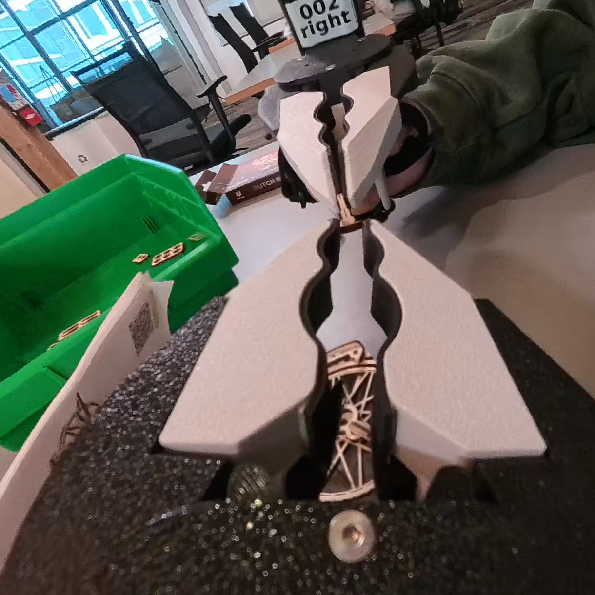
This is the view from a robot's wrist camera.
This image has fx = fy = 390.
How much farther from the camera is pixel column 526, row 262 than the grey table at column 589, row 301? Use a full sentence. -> The extra depth of pixel column 526, row 262 over the grey table at column 589, row 301 is 37 mm.
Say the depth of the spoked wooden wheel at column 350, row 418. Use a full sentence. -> Seen from the camera, the spoked wooden wheel at column 350, row 418 lies at a depth of 178 mm.
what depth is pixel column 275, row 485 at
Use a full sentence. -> The range from the camera to pixel column 275, row 485 is 77 mm.
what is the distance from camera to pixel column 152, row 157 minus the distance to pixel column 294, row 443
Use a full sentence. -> Along the optical axis, pixel column 152, row 157 is offset behind pixel column 294, row 443 by 2206 mm.
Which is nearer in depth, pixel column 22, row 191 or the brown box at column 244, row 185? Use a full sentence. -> In this photo, of pixel column 22, row 191 and the brown box at column 244, row 185, the one closer to the camera is the brown box at column 244, row 185.
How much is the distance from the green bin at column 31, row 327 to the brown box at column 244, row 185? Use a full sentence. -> Measured point to point, the green bin at column 31, row 327 and the brown box at column 244, row 185 are 274 mm apart.
